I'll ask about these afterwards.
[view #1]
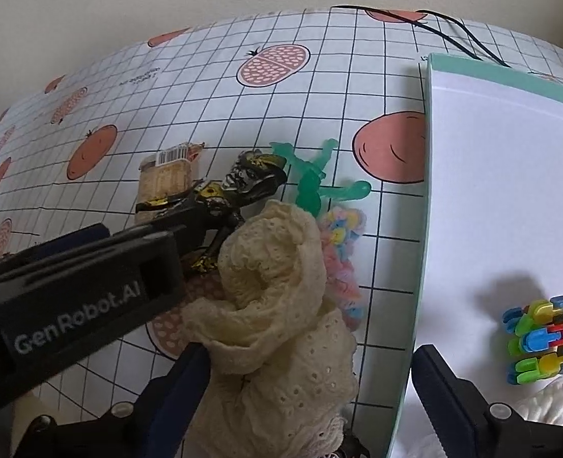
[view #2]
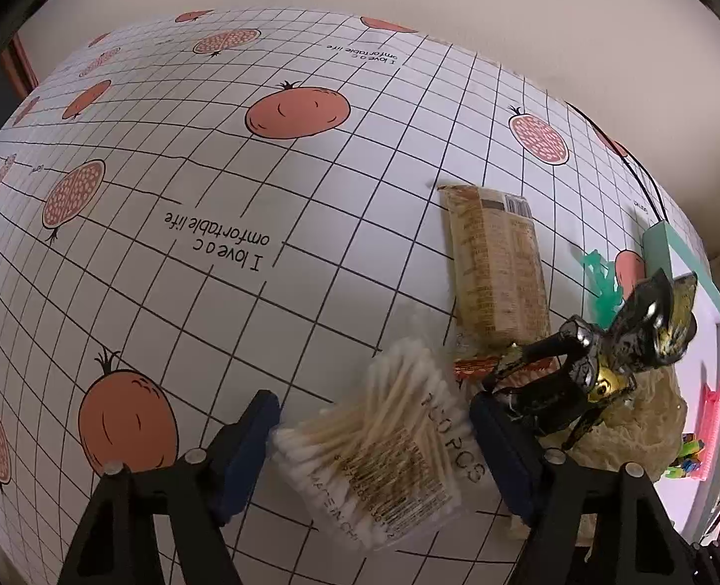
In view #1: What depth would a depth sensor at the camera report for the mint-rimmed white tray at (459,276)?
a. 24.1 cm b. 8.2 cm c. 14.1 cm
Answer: c. 14.1 cm
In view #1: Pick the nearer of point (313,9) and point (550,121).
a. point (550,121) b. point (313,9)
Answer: a. point (550,121)
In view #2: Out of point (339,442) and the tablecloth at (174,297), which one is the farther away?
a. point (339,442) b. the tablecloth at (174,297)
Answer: b. the tablecloth at (174,297)
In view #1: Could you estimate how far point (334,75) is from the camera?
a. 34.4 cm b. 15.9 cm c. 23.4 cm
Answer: c. 23.4 cm
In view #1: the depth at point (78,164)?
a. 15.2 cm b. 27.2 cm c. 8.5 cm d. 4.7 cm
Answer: b. 27.2 cm
